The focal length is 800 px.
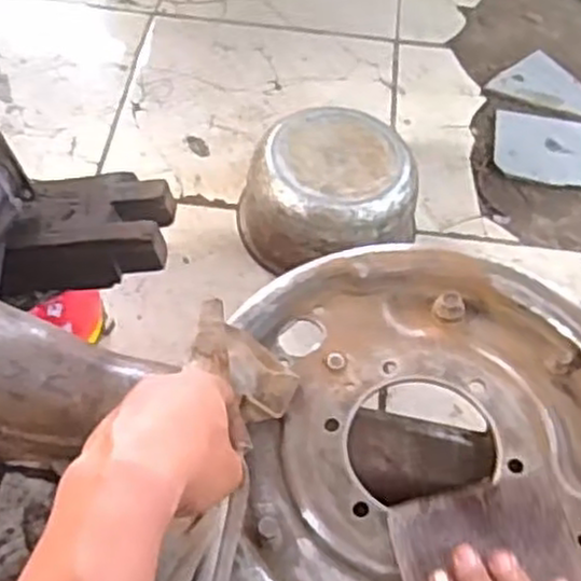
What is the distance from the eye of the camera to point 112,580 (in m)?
0.319

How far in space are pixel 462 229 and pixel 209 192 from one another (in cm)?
34.3

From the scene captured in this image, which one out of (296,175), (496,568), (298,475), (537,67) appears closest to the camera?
(496,568)

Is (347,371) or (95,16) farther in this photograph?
(95,16)

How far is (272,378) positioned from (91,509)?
20.6 centimetres

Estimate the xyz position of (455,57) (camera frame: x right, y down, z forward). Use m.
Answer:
(0.261, -0.370, 1.279)

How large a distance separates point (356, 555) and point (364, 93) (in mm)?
870

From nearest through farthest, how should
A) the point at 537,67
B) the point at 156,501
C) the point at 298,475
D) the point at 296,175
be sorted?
1. the point at 156,501
2. the point at 298,475
3. the point at 296,175
4. the point at 537,67

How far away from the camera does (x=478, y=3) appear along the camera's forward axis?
135.6cm

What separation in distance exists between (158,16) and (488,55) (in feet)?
1.758

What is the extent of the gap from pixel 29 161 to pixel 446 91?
24.79 inches

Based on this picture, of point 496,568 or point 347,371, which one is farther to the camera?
point 347,371

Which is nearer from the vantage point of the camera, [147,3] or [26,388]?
[26,388]

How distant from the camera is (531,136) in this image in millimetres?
1177

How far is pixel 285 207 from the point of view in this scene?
0.937m

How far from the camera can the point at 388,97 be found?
3.970 ft

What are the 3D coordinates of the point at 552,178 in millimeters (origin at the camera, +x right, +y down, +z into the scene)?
(368, -158, 1141)

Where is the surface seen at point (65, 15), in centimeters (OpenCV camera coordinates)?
(-36.4, -44.3, 127.6)

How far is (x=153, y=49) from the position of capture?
1.245 meters

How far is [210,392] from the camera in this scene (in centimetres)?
42.2

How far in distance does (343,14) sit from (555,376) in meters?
0.931

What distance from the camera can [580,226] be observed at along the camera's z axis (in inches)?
42.96

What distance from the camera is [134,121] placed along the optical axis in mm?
1149
